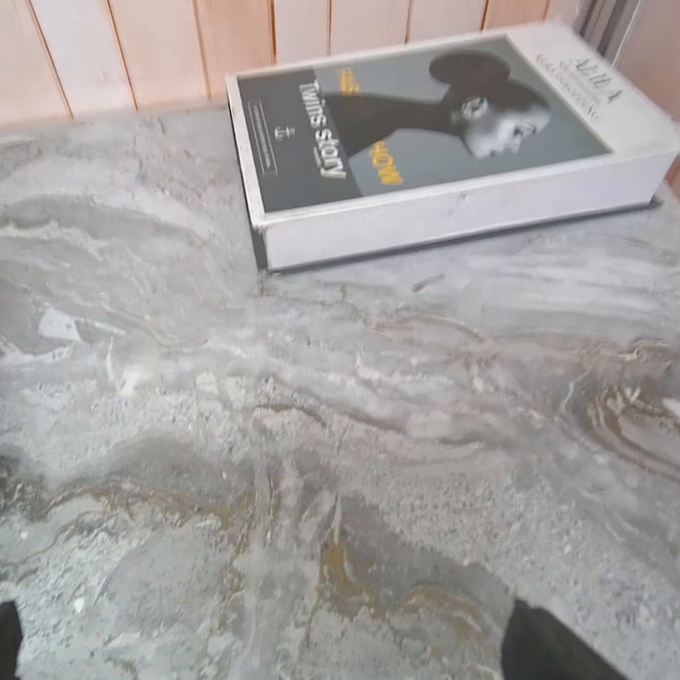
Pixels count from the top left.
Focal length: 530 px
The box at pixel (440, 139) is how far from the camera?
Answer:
About 35.0 cm.
